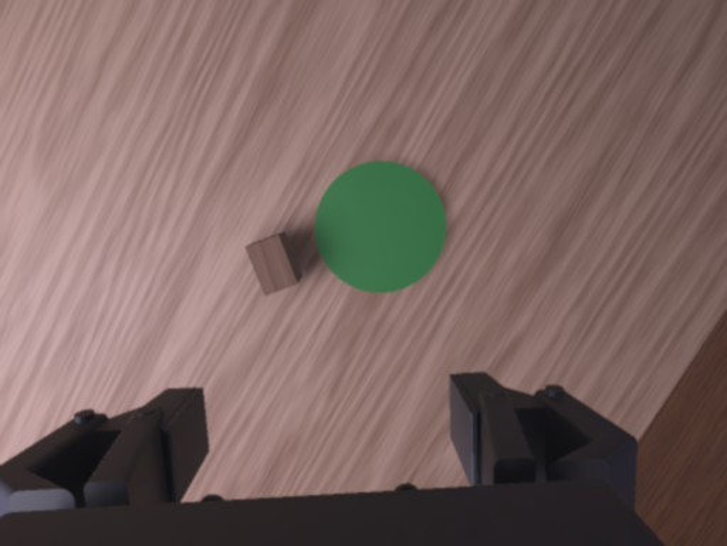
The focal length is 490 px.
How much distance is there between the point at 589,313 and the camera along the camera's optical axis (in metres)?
0.386

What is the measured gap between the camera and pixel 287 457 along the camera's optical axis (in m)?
0.396

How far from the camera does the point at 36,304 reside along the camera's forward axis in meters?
0.370

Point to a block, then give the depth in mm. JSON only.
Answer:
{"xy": [274, 263], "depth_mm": 337}

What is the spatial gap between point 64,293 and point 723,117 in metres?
0.517

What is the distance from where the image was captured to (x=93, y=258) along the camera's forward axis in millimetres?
367

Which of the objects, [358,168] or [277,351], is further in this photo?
[277,351]

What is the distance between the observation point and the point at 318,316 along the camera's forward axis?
0.379 meters

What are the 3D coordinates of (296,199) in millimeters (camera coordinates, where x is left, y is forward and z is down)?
(51, 365, -55)

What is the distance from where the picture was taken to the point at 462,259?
0.376 meters

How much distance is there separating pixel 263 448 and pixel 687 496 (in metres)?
1.547

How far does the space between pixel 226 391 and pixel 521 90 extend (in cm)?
32.3

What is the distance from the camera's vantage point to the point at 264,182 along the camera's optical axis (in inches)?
14.27

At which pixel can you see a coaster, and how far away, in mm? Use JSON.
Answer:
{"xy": [379, 226], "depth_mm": 366}

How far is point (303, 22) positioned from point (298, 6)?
1.1cm

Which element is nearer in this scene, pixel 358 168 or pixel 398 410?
pixel 358 168

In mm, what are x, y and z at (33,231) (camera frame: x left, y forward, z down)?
(246, 362, -31)

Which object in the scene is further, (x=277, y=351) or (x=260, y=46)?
(x=277, y=351)

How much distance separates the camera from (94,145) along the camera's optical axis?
0.354 m
